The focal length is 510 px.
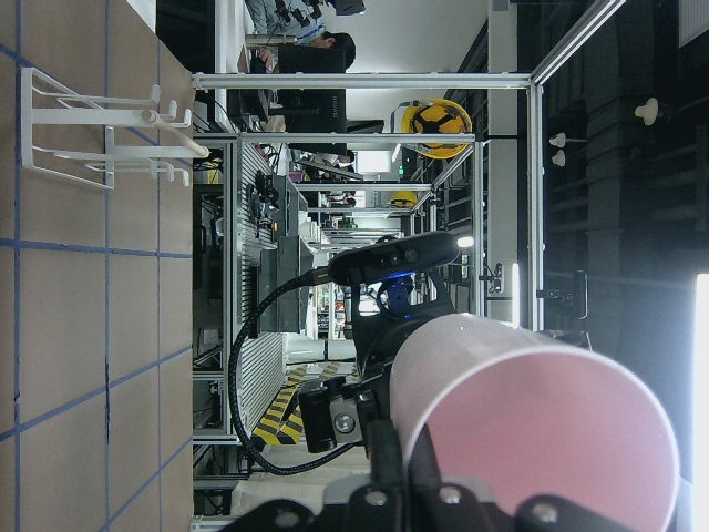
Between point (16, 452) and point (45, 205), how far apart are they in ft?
1.086

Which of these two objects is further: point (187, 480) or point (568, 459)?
point (187, 480)

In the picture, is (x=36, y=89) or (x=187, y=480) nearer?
(x=36, y=89)

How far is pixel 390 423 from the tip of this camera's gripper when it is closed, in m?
0.012

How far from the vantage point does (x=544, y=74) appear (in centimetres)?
129.1

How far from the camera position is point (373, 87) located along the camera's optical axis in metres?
1.352

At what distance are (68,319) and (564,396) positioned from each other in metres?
0.784

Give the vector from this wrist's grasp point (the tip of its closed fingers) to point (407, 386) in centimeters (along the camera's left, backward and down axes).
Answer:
(-0.3, 0.1, -2.1)

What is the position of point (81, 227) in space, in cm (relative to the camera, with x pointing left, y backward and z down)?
(43.7, -81.3, -6.4)

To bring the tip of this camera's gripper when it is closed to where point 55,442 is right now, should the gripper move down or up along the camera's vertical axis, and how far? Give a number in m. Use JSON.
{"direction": "down", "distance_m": 0.197}

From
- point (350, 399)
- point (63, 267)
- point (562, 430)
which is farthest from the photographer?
point (63, 267)

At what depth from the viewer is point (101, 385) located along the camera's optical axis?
2.886 ft

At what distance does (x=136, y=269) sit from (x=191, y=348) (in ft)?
1.272

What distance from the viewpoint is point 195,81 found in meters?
1.339

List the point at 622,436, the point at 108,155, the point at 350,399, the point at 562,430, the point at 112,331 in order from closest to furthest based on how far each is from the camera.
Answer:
the point at 622,436
the point at 562,430
the point at 350,399
the point at 108,155
the point at 112,331

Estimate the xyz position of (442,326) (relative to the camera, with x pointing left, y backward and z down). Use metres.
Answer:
(-0.032, -0.190, 0.022)

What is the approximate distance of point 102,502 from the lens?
881 mm

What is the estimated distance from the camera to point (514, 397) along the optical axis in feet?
0.689

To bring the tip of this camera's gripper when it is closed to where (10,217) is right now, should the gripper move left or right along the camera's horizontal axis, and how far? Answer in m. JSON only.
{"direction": "left", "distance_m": 0.450}

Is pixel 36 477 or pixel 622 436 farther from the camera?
pixel 36 477

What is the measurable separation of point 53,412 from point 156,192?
53.8 centimetres

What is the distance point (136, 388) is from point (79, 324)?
10.27 inches

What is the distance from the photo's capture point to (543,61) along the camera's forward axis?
1282 mm

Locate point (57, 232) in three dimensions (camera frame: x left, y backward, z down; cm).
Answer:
(43.8, -74.8, -5.2)

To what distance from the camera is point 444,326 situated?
0.620 feet

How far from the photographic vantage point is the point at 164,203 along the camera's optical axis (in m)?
1.168

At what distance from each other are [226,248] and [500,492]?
5.904ft
